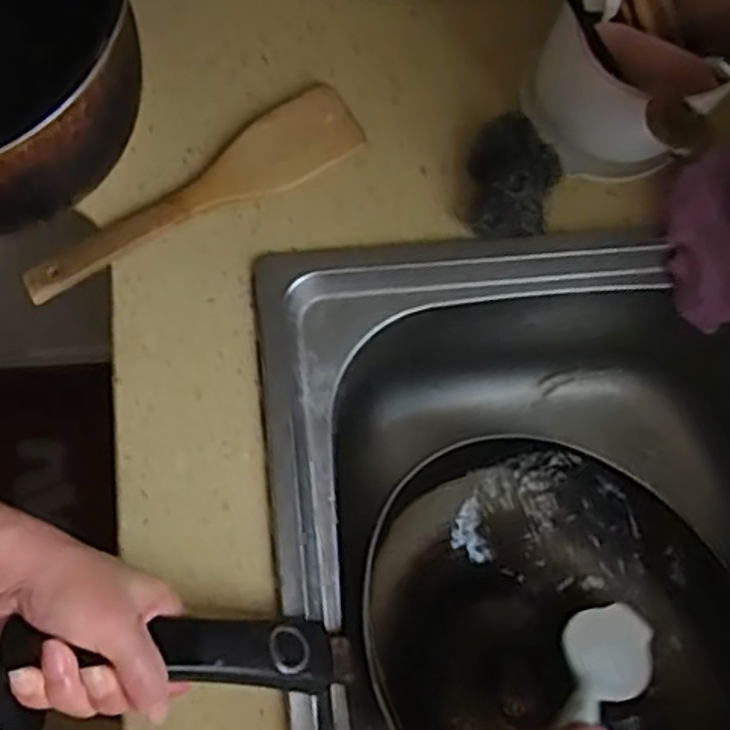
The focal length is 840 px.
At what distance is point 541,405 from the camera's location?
28.05 inches

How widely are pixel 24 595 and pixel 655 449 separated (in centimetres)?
52.1

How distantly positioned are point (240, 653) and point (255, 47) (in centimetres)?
40.1

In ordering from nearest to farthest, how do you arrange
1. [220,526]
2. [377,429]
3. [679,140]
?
[679,140] → [220,526] → [377,429]

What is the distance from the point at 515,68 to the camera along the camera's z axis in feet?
1.923

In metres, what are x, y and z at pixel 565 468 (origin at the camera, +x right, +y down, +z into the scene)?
(0.152, 0.079, 0.652)

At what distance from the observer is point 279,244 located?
555 millimetres

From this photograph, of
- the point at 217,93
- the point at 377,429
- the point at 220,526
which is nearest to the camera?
the point at 220,526

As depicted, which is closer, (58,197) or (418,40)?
(58,197)

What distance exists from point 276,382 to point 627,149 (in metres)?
0.263

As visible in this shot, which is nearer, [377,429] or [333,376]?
[333,376]

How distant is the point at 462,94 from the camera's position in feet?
1.940

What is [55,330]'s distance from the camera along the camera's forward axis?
1037mm

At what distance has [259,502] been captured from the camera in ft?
1.707

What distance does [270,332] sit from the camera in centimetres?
54.6

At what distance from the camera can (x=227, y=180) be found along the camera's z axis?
55.6 centimetres

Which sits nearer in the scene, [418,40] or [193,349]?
[193,349]

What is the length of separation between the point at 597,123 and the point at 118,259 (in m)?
0.311

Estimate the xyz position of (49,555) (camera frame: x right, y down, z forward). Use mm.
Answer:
(-152, 92, 397)

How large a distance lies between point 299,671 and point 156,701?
0.081 metres

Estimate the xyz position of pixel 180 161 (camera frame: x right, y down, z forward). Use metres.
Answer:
(-0.125, -0.138, 0.563)

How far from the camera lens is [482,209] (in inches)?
21.69

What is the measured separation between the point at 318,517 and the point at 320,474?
2.7 centimetres
